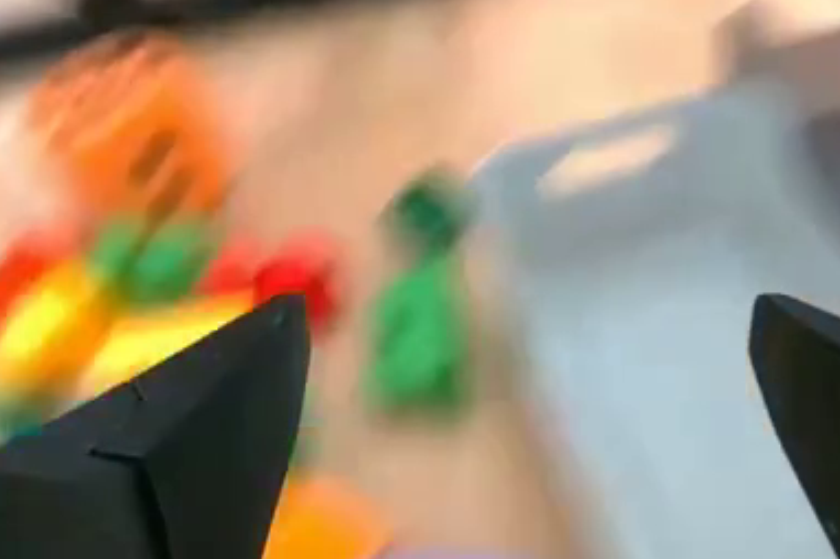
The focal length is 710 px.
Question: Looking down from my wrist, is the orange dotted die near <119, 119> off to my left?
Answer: Yep.

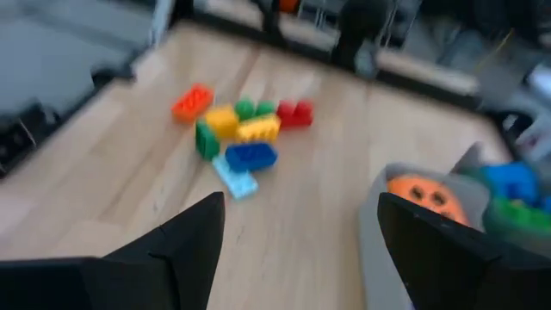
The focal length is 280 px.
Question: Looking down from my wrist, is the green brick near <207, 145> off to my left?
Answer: Yep.

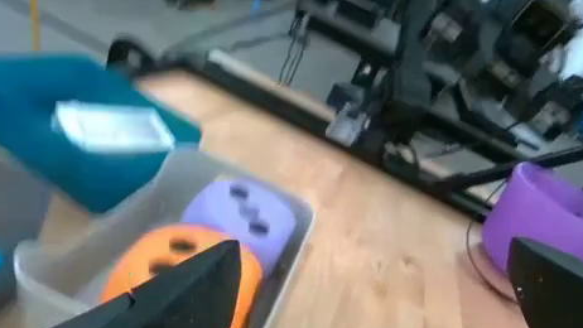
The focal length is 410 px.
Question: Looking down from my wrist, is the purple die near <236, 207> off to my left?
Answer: Yep.

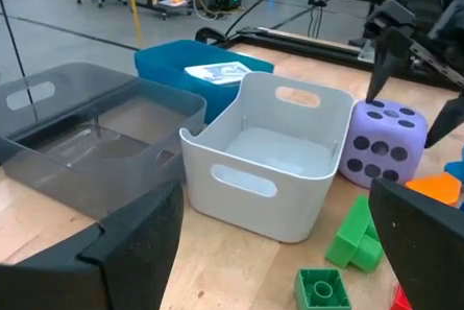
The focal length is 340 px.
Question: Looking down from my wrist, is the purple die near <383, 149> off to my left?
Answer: Nope.

